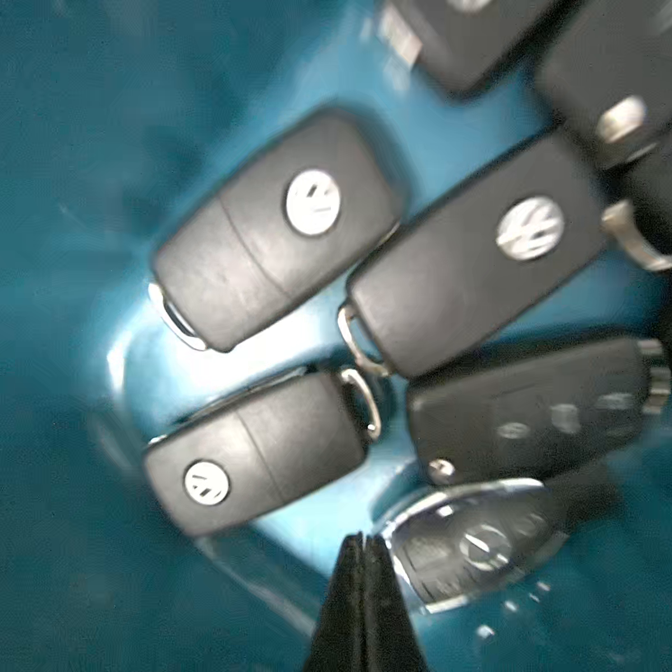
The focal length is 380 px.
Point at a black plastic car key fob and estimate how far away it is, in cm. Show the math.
Location: (527, 416)
Edges: (415, 444), (669, 380)
Size in pixels = √((669 − 415)² + (444 − 380)²) = 262 px
Physical size ≈ 6.3 cm
Depth = focal length × physical size ÷ size in pixels = 380 × 6.3 ÷ 262 = 9.1 cm
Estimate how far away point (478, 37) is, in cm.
7.2
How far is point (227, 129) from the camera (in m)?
0.08
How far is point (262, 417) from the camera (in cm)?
9.1
